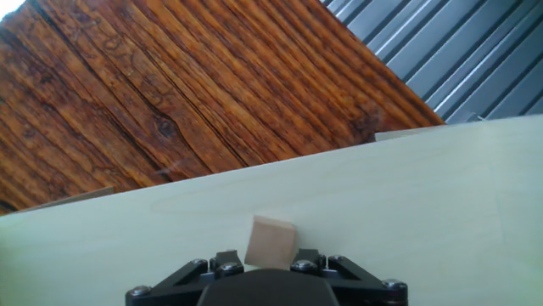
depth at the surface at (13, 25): 20.7in
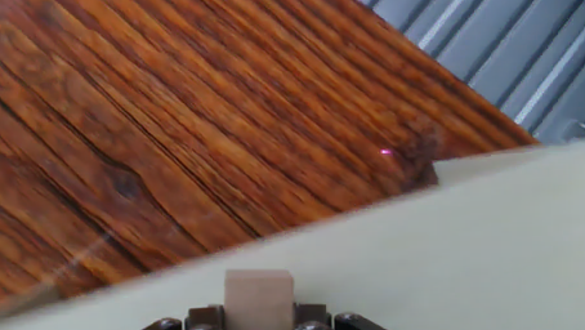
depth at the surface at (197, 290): 11.8in
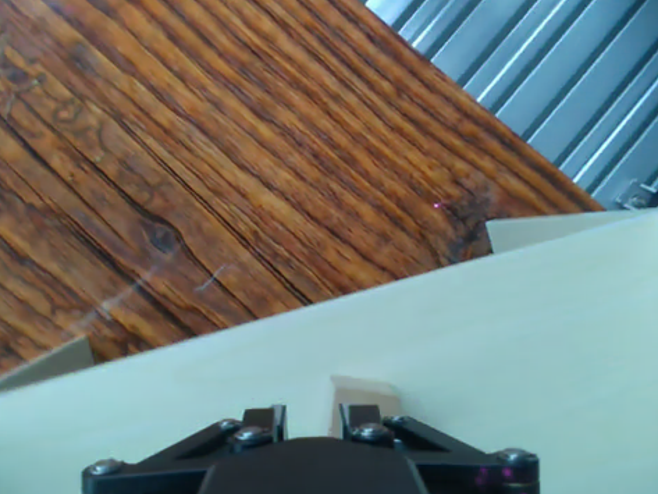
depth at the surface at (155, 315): 21.6in
